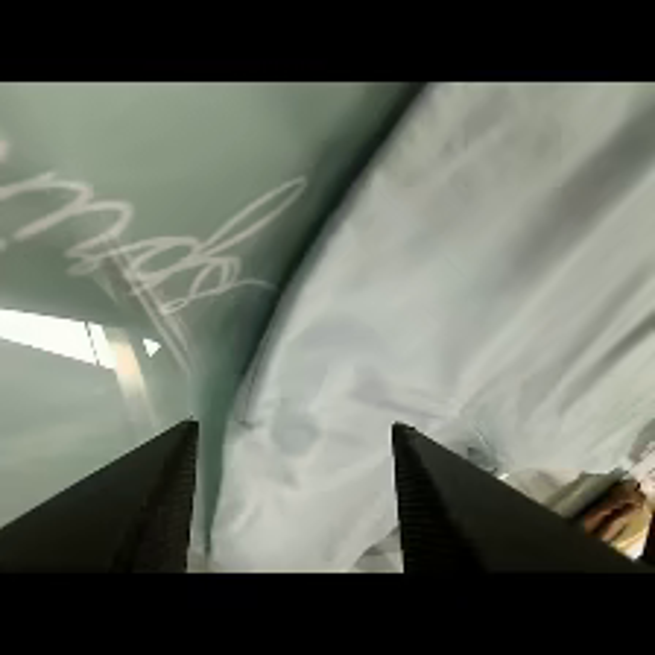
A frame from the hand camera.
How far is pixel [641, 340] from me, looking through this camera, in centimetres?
44.9 centimetres
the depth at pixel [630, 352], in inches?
17.8 inches
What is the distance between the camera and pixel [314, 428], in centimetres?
26.6 centimetres
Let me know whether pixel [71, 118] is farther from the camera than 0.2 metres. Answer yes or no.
no
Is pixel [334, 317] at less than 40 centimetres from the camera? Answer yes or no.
yes
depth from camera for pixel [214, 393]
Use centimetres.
21.4 centimetres
